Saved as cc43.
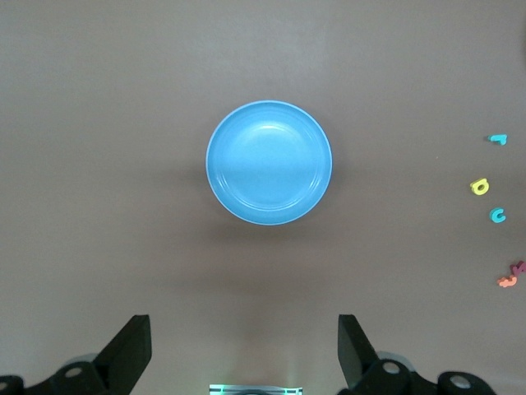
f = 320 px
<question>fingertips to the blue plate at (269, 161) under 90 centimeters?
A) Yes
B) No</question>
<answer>A</answer>
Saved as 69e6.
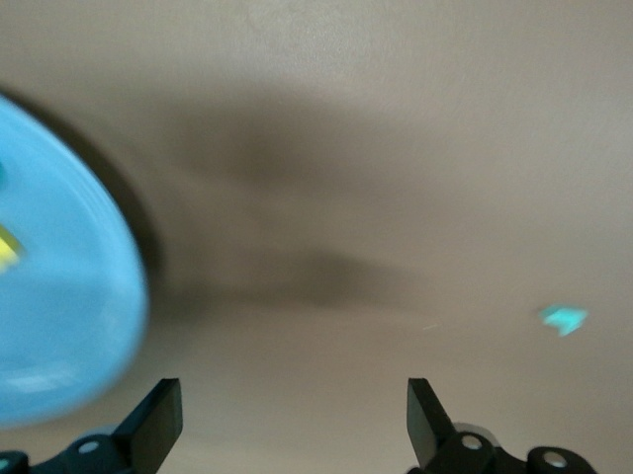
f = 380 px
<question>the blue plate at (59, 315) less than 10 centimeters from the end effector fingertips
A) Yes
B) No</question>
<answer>B</answer>
